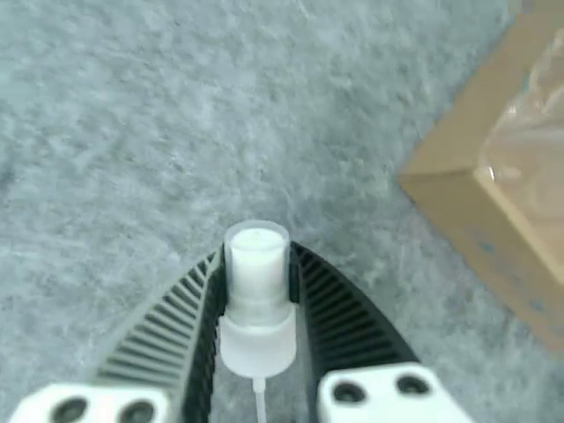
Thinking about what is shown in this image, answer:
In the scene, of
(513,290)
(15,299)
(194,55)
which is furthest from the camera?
(513,290)

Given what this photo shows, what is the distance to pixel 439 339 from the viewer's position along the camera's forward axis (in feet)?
0.636

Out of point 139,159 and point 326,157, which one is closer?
point 139,159

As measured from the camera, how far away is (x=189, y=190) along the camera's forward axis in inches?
6.44

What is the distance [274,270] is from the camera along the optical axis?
11.6 centimetres

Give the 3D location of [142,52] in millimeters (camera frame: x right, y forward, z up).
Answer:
(-56, 160, 65)

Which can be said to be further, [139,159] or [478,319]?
[478,319]

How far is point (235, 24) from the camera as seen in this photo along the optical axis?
171 mm

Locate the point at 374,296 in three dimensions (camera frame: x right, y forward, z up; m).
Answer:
(0.044, 0.185, -0.038)

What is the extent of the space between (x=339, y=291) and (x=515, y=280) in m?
0.125

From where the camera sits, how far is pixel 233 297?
122 mm

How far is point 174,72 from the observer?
16.4 cm

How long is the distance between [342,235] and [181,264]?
0.072m

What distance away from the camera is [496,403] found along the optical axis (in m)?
0.204

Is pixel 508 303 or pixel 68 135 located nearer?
pixel 68 135

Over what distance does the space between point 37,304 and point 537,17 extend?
25.4cm

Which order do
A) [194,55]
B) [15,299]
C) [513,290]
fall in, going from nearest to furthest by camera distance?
[15,299], [194,55], [513,290]

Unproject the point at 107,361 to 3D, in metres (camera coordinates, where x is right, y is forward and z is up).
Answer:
(-0.036, 0.084, -0.031)

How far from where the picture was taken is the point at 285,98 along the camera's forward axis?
0.577 ft

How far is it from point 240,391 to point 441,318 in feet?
0.333

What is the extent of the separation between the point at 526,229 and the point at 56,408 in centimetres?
16.7

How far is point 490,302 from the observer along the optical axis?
0.202 meters

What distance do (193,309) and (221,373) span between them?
77 millimetres
